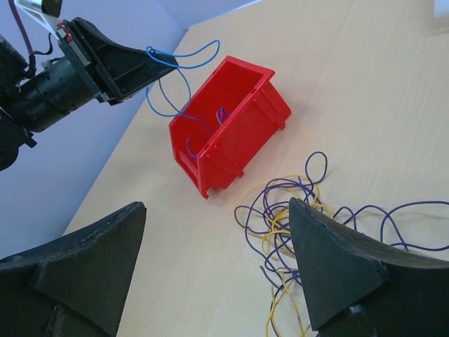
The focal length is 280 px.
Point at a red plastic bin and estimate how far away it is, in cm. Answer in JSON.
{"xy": [239, 88], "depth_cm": 44.5}
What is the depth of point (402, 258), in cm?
7.1
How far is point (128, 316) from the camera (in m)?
0.396
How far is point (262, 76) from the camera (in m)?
0.351
